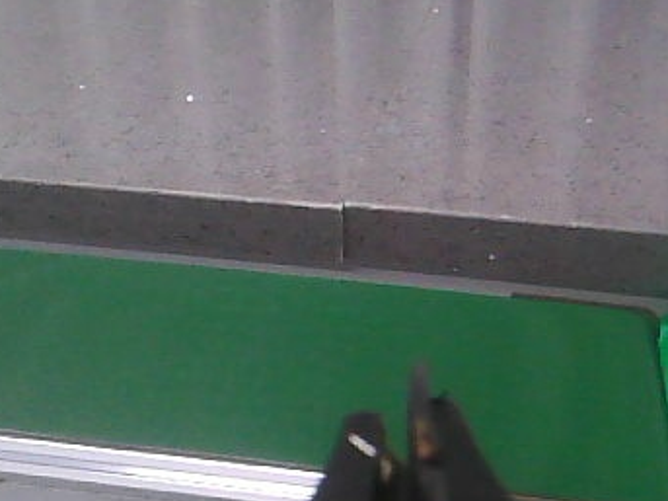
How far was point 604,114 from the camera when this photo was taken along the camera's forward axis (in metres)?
0.70

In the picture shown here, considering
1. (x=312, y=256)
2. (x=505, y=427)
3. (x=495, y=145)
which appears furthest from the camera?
(x=495, y=145)

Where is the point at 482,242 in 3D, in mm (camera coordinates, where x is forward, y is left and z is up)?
(565, -88, 5)

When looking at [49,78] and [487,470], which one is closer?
[487,470]

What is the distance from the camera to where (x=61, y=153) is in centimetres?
63.7

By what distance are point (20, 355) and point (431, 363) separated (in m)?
0.20

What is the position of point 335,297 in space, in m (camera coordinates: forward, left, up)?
(0.524, -0.001, -0.025)

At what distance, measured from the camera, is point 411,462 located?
9.9 centimetres

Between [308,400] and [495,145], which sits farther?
[495,145]

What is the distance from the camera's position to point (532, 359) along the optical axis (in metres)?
0.48

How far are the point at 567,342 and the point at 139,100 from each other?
0.39 meters

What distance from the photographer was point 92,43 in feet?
2.76

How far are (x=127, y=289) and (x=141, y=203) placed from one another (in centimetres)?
7.7

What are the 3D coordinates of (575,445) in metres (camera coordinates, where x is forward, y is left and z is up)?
(0.424, -0.107, -0.086)

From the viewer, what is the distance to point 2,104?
0.71 metres

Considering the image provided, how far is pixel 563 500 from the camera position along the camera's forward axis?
0.40 meters

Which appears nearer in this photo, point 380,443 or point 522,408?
point 380,443

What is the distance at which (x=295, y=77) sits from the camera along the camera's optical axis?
0.77 meters

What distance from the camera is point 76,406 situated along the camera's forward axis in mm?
451

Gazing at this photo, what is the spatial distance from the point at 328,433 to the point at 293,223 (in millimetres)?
176

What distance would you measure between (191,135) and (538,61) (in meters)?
0.32

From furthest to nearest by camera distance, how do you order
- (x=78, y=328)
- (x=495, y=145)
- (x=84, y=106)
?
(x=84, y=106) → (x=495, y=145) → (x=78, y=328)

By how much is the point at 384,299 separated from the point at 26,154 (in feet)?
0.88
